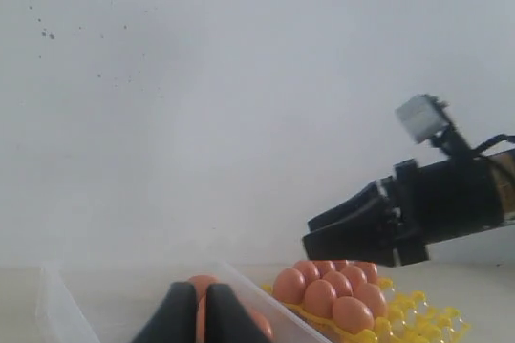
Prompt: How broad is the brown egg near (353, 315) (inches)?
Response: Best guess: 1.7in.

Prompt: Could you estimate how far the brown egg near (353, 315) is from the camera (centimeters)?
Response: The brown egg near (353, 315) sits about 59.5cm away.

